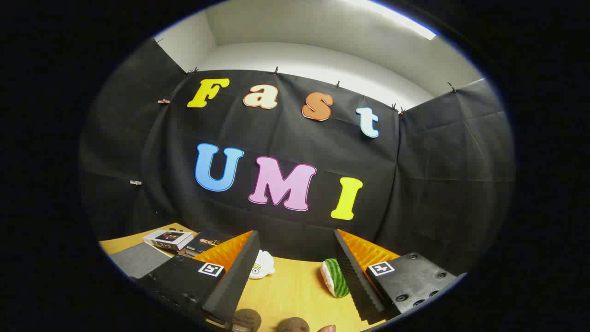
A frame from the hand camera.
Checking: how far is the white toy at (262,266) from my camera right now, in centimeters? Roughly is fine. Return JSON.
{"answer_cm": 50}
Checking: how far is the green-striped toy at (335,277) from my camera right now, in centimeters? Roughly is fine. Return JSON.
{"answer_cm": 43}
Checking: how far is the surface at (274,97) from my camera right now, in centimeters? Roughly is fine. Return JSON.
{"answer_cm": 94}
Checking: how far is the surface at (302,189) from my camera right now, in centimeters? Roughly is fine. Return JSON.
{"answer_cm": 91}
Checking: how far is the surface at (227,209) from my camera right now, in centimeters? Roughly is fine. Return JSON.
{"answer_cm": 84}
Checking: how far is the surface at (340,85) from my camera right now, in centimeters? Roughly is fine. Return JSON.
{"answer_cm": 110}
